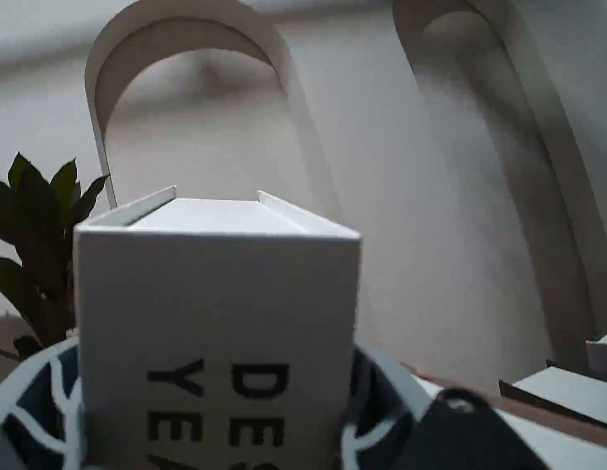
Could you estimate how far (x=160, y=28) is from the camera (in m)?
1.57

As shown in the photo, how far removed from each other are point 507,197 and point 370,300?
0.96 m

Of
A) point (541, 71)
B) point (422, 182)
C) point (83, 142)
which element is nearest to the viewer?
point (83, 142)

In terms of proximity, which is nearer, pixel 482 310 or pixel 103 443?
pixel 103 443

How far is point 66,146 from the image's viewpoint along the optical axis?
1219 millimetres

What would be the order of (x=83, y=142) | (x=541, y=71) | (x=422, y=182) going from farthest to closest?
(x=541, y=71) > (x=422, y=182) > (x=83, y=142)

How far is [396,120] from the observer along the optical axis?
162.1 cm

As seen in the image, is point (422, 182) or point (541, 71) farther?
point (541, 71)

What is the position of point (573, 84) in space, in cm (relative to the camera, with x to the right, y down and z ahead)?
(137.0, -72.9, 197.5)

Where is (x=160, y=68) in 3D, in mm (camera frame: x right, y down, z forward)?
(-575, -699, 1550)

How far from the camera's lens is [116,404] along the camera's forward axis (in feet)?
0.26

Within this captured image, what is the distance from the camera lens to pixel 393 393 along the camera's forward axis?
0.09 metres

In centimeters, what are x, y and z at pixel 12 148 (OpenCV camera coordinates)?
(-97.2, -29.4, 116.1)

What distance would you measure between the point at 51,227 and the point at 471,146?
5.948 ft

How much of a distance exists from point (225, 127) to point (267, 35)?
0.42 meters

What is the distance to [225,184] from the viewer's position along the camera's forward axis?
1572mm

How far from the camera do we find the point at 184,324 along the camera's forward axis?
0.255 feet

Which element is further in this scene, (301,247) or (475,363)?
(475,363)

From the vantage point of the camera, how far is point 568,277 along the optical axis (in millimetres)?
2041

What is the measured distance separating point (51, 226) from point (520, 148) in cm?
209.1

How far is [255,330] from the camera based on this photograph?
81 mm

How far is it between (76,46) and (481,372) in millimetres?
1950

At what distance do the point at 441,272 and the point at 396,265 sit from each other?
7.39 inches
